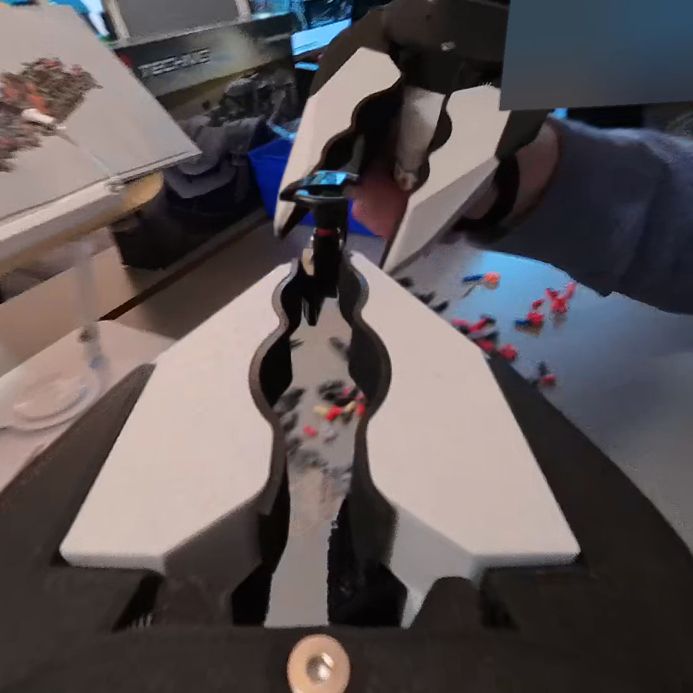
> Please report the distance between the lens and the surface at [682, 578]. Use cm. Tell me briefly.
The distance between the lens and the surface at [682, 578] is 6.5 cm.
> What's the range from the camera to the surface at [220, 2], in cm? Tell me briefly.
The distance from the camera to the surface at [220, 2] is 88.5 cm.
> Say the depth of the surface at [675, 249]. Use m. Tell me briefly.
From where the picture was taken, the surface at [675, 249] is about 0.308 m away.
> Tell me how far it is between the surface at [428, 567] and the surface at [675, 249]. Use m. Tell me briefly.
The 3D distance between the surface at [428, 567] and the surface at [675, 249] comes to 0.312 m.
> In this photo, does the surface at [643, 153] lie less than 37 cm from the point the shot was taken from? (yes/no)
Yes.
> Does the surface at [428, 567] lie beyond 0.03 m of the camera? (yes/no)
Yes.
